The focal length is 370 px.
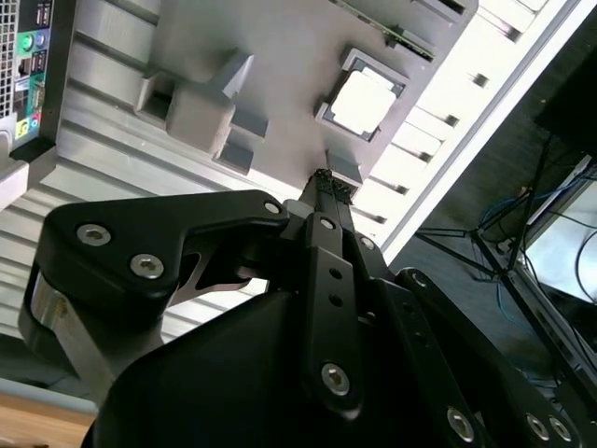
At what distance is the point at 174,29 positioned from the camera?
291mm

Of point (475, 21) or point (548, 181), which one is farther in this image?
point (548, 181)

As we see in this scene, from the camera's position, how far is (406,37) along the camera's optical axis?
0.270 metres

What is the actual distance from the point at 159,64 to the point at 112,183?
0.134m

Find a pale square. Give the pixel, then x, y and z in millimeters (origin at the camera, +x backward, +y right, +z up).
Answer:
(363,97), at (-303, 54, 102)

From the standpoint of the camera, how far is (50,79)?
29.9 cm

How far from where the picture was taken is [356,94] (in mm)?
302

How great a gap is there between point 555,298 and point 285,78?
5.436 ft

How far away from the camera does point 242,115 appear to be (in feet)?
1.043

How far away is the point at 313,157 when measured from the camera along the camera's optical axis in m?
0.349

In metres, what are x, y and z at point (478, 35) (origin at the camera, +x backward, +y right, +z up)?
(-0.297, 0.148, 0.151)

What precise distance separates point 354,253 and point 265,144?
0.242 meters

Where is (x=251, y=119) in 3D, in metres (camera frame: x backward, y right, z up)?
(-0.321, -0.040, 0.090)

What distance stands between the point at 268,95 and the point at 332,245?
0.789 feet

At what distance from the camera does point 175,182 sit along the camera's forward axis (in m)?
0.370

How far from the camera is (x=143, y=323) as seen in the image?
0.235 ft

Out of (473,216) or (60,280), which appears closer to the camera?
(60,280)

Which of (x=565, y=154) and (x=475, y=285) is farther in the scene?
(x=475, y=285)
